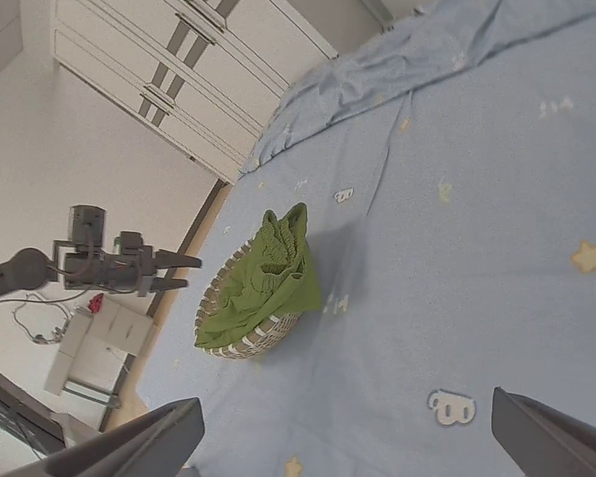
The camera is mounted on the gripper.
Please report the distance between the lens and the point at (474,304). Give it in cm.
30.1 cm
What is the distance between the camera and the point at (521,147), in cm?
34.8 cm
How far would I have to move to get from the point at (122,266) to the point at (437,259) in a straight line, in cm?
44.0 cm
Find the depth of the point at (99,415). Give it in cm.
272.2 cm
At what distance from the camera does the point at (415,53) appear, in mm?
630 mm
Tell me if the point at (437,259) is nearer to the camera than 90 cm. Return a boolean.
true
